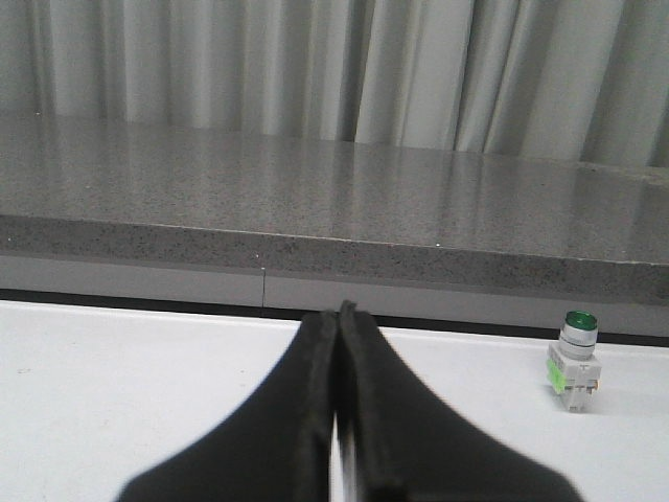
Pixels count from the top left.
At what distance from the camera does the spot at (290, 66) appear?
About 107.7 cm.
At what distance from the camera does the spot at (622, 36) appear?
About 109.1 cm.
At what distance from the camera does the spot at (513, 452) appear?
About 6.6 cm.
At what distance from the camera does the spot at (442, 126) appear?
About 109.2 cm.
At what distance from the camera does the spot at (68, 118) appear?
About 110.2 cm.
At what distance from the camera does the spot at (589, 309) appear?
About 54.2 cm.
